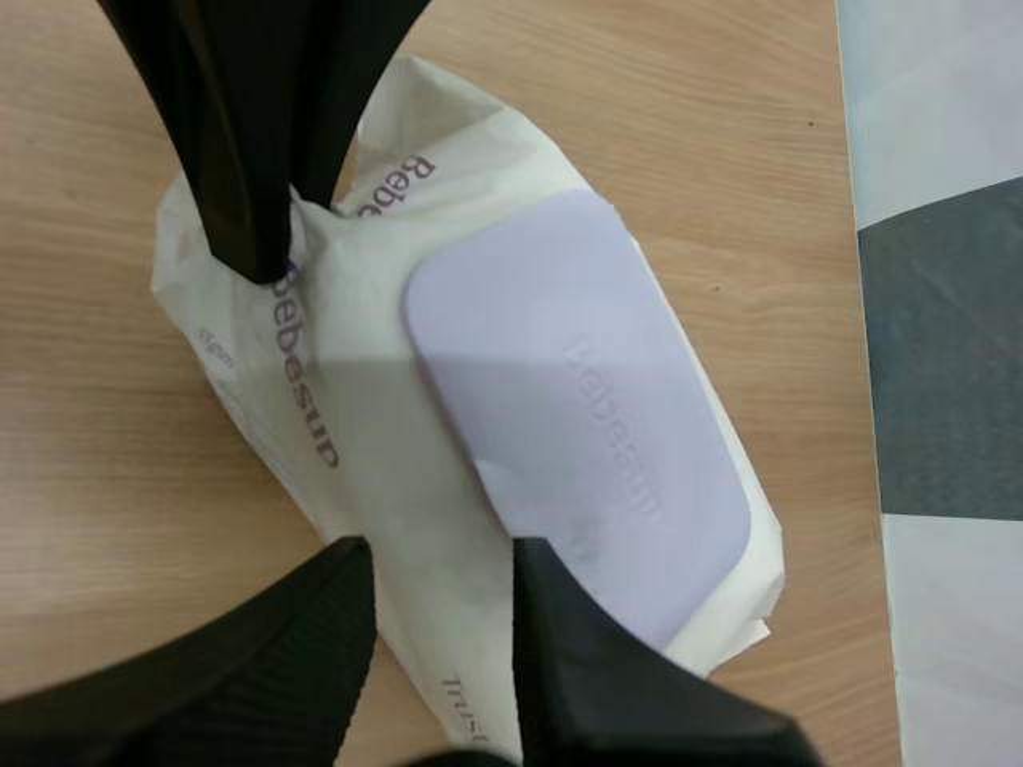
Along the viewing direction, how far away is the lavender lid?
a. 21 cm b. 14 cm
b

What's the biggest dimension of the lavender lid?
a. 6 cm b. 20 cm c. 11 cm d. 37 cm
c

